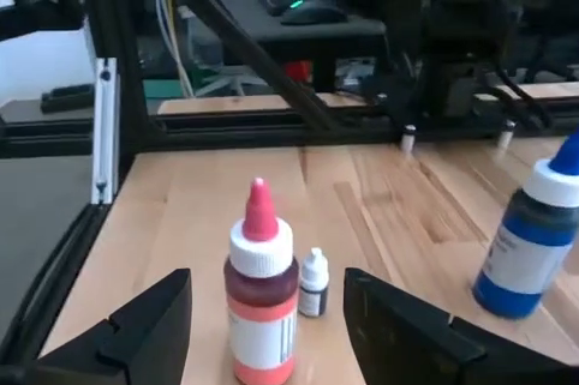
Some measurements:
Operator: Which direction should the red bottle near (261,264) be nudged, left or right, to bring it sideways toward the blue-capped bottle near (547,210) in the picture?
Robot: right
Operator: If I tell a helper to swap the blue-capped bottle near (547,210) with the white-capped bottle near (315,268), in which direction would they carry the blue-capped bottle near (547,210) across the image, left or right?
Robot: left
